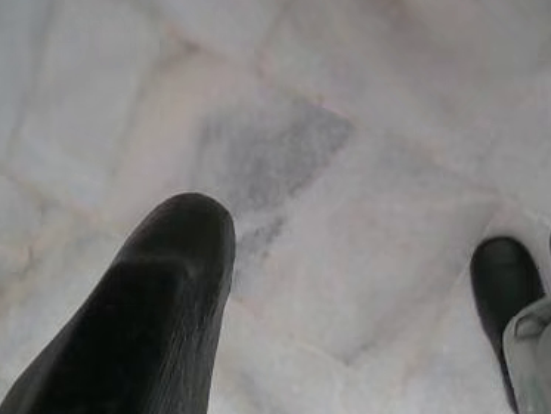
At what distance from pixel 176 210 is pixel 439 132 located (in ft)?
1.752

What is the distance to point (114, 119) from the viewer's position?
0.698 metres

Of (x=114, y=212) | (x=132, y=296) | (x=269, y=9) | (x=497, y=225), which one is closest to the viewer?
(x=132, y=296)

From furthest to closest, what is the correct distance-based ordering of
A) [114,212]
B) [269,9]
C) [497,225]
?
[114,212] > [269,9] > [497,225]

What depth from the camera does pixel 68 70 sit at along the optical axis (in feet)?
2.345

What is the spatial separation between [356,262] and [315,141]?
0.133 meters

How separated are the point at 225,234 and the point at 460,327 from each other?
0.541m

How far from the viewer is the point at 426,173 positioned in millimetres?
597

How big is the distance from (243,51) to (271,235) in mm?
199

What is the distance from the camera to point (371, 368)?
0.618m

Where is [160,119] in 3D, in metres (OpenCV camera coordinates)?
(-0.124, -0.097, 0.680)

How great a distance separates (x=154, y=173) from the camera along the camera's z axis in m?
0.685

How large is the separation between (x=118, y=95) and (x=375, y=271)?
1.131 ft

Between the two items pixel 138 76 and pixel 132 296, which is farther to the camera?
pixel 138 76

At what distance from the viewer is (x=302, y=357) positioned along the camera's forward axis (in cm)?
64.0

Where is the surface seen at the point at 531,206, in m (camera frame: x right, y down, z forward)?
(0.251, -0.001, 0.568)

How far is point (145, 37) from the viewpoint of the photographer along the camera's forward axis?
683mm

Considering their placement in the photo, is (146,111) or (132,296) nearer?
(132,296)

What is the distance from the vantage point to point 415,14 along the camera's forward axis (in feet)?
1.957

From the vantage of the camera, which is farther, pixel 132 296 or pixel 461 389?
pixel 461 389

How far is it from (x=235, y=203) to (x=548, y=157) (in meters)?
0.326

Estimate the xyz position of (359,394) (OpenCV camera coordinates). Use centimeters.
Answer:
(8.8, 19.4, 62.2)

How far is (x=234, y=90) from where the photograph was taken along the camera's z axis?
0.654 meters
